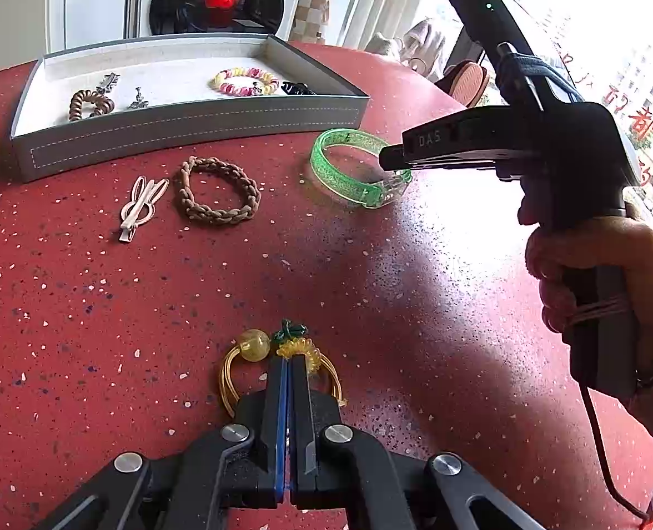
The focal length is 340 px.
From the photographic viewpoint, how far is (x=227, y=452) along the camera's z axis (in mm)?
69

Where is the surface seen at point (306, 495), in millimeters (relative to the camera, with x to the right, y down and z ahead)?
(-3, 52, 65)

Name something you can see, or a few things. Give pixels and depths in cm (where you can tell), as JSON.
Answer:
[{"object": "yellow hair tie", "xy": [255, 346]}, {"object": "brown braided band", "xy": [217, 192]}, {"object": "beige hair clip", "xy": [141, 208], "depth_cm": 16.9}]

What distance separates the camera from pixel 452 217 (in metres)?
0.257

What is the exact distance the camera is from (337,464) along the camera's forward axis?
7.3 centimetres

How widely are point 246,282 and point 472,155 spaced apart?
0.123 meters

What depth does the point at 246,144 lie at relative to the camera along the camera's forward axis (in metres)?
0.239

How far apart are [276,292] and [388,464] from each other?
0.108 meters

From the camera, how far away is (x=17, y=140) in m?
0.131

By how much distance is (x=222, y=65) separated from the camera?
0.336 meters

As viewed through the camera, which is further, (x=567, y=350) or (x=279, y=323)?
(x=567, y=350)

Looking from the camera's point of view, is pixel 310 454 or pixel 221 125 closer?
pixel 310 454

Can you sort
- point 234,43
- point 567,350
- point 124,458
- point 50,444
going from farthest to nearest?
point 234,43
point 567,350
point 50,444
point 124,458

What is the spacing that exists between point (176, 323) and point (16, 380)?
8.0 cm

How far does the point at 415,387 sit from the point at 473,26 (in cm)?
17.6

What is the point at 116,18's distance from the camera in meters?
0.774

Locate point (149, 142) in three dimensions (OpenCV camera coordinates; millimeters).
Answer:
(-117, -84, 197)

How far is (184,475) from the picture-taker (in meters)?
0.058
